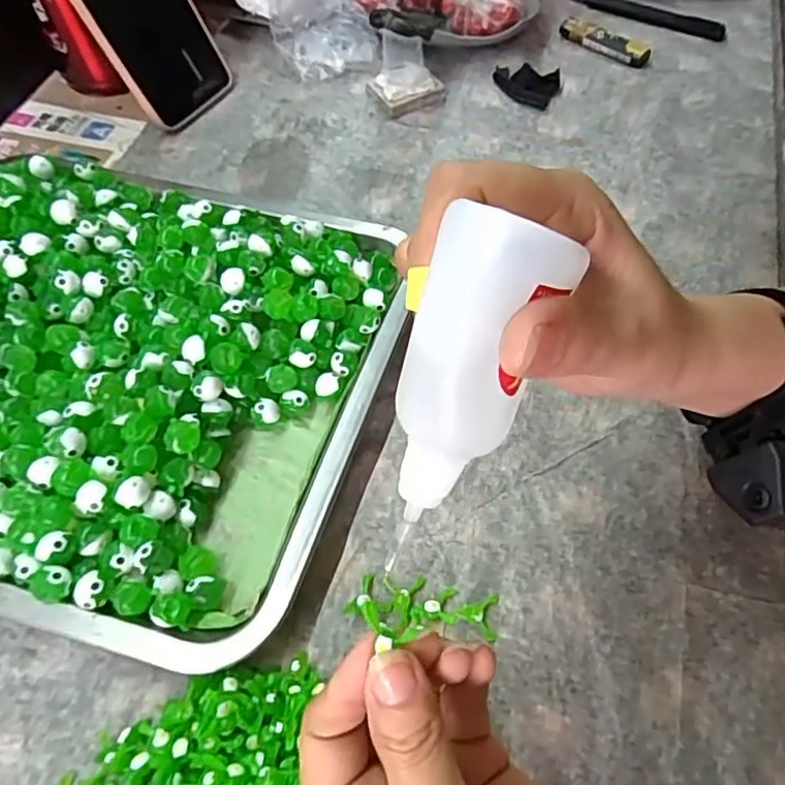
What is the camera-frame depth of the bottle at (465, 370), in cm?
15.7
